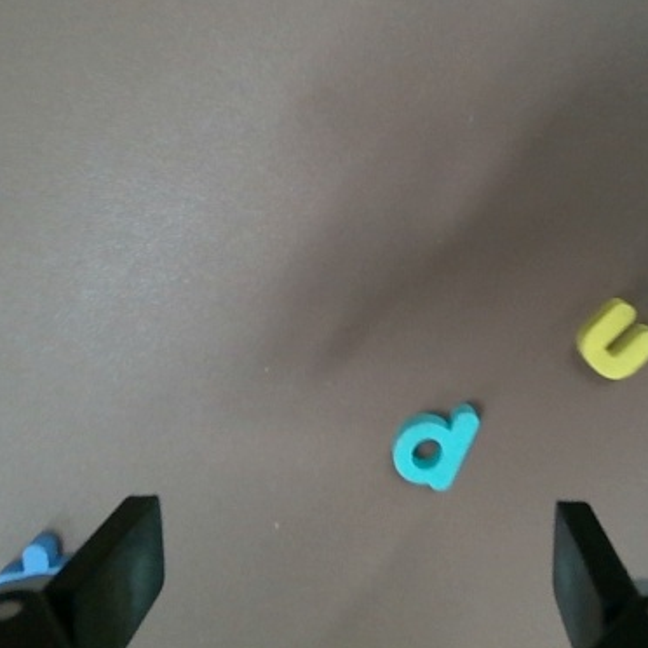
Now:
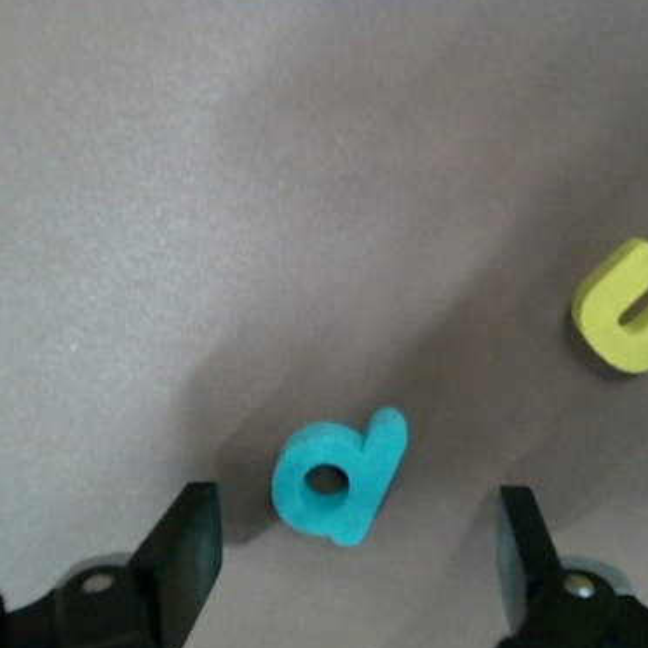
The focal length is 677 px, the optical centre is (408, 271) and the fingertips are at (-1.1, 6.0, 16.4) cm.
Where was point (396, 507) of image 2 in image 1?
[470, 465]
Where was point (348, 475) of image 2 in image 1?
[442, 445]
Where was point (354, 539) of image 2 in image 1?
[444, 486]
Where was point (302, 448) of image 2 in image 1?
[413, 429]
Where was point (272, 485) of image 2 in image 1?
[393, 452]
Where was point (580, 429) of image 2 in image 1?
[583, 414]
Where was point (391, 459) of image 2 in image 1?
[467, 436]
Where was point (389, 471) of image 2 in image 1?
[466, 443]
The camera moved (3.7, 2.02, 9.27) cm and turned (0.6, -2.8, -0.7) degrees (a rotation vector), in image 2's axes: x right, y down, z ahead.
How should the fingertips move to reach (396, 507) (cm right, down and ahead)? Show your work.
In image 1: (470, 465)
Lens distortion: small
Corrected for the turn = (470, 465) rotated by (-0.6, 2.8, 0.7) degrees = (501, 475)
Shift in x = 501 − 396 = 105 px
Pixels from centre = 501 − 408 = 93 px
Depth = (focal length × move right − pixels from centre × move ahead) ÷ shift = (677 × 3.7 − 93 × 9.27) ÷ 105 = (2504.9 − 862.11) ÷ 105 = 1642.79 ÷ 105 = 15.6 cm
Right of the camera = (x − centre x) × depth ÷ focal length = (396 − 408) × 15.6 ÷ 677 = -0.3 cm
Down from the camera = (y − centre y) × depth ÷ focal length = (507 − 271) × 15.6 ÷ 677 = 5.4 cm
Offset = (right, down, depth) − fingertips = (-0.3, 5.4, 15.6) − (-1.1, 6.0, 16.4) = (0.8, -0.6, -0.8) cm
Between the fingers? yes
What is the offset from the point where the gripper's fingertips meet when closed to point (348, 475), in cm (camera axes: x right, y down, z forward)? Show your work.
In image 1: (442, 445)
Lens distortion: small
Corrected for the turn = (442, 445) rotated by (-0.6, 2.8, 0.7) degrees = (473, 454)
Shift in x = 473 − 348 = 125 px
Pixels from centre = 473 − 408 = 65 px
Depth = (focal length × move right − pixels from centre × move ahead) ÷ shift = (677 × 3.7 − 65 × 9.27) ÷ 125 = (2504.9 − 602.55) ÷ 125 = 1902.35 ÷ 125 = 15.2 cm
Right of the camera = (x − centre x) × depth ÷ focal length = (348 − 408) × 15.2 ÷ 677 = -1.3 cm
Down from the camera = (y − centre y) × depth ÷ focal length = (475 − 271) × 15.2 ÷ 677 = 4.6 cm
Offset = (right, down, depth) − fingertips = (-1.3, 4.6, 15.2) − (-1.1, 6.0, 16.4) = (-0.2, -1.4, -1.2) cm
Between the fingers? maybe
